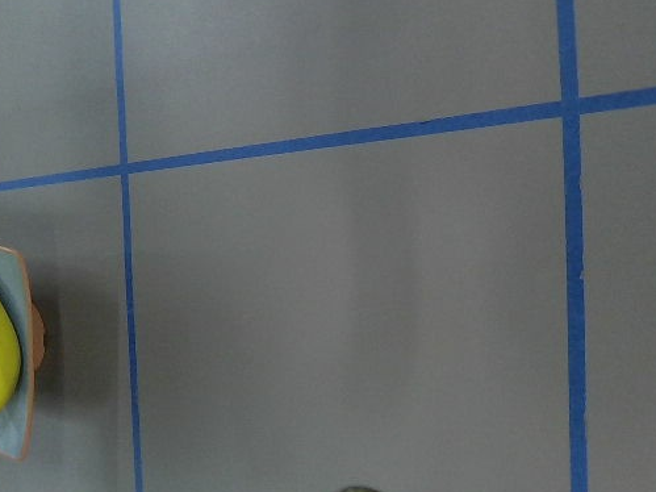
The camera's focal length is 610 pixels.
Camera-to-point (203,447) range? In inches, please. No need to be exact. about 21 inches
How far does point (44,458) lie from the point of view of this shot? In inches, please. No need to be exact. about 26 inches
I want the one farther from the camera, point (82,129) or point (647,251). point (82,129)
Can you tell how far point (111,76) is from the camera? In inches, please. No need to be exact. about 23 inches
Find the real distance, not the image one, between point (111,76) and point (647,251). In inches, please. No need to be exact. about 19 inches
